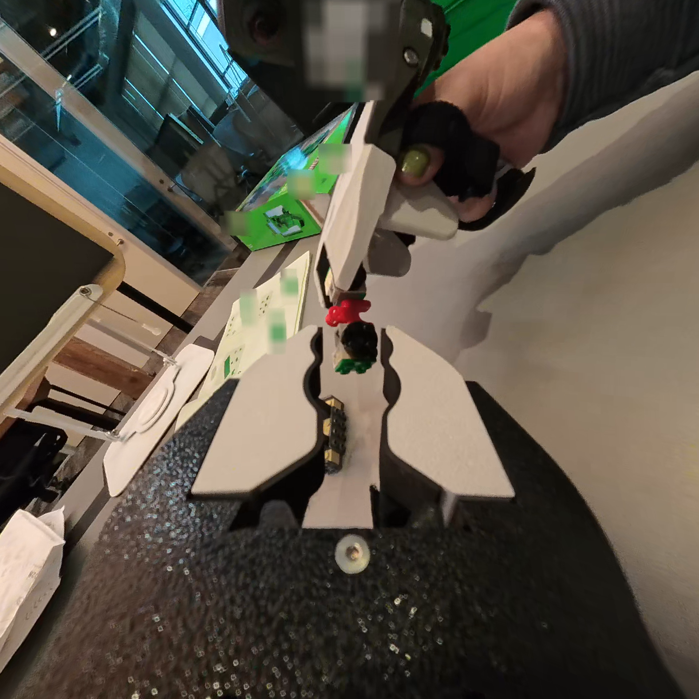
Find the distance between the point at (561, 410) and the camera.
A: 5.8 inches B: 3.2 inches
A
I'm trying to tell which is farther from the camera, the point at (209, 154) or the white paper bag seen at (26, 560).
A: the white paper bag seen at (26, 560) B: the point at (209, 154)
B
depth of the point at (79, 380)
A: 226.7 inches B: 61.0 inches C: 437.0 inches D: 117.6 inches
D
